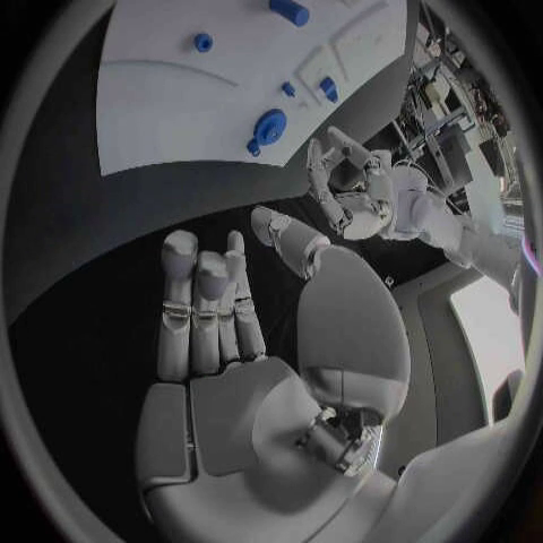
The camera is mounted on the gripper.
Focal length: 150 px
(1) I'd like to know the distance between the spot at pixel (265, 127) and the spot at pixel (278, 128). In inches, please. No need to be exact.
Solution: 1 in
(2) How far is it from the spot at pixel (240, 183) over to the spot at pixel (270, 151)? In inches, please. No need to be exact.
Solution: 4 in
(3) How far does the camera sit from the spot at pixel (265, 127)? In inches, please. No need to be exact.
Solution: 8 in
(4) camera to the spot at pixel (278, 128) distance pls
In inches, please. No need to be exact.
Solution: 9 in
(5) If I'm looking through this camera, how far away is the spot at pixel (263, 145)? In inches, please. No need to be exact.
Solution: 10 in
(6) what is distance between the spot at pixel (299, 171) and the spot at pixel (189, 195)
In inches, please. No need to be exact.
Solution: 16 in
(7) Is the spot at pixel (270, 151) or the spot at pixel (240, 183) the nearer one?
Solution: the spot at pixel (270, 151)
